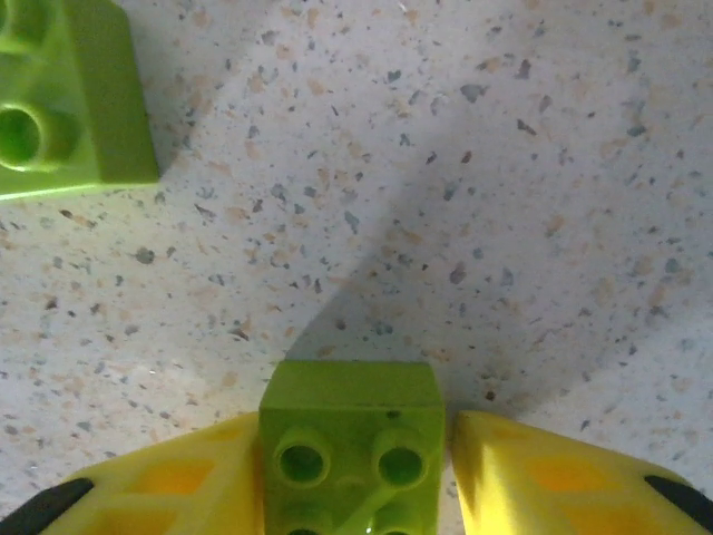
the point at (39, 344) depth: 0.09 meters
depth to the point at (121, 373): 0.09 meters
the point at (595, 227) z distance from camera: 0.08 meters
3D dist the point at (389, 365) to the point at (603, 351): 0.04 meters
